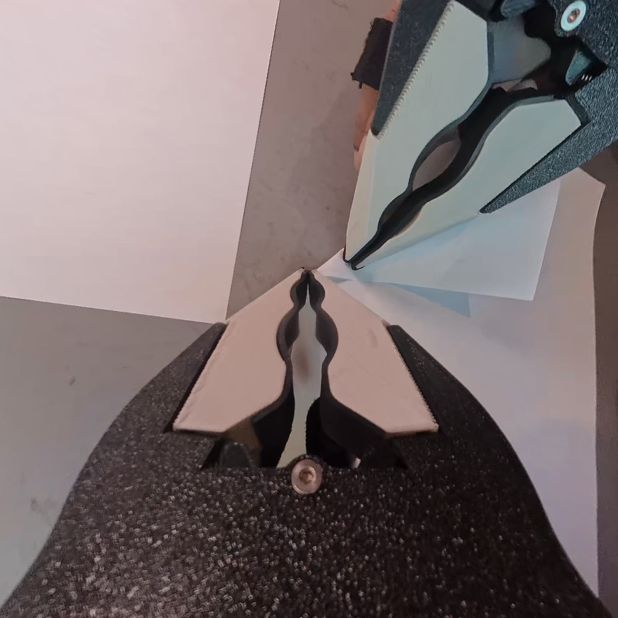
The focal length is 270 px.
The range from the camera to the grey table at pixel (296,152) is 0.162 meters.
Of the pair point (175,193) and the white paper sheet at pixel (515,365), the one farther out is the white paper sheet at pixel (515,365).
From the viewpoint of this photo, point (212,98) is 0.154 meters away.
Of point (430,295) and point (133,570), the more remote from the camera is point (430,295).
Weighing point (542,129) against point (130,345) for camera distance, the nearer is point (542,129).
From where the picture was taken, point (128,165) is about 0.140 meters away.
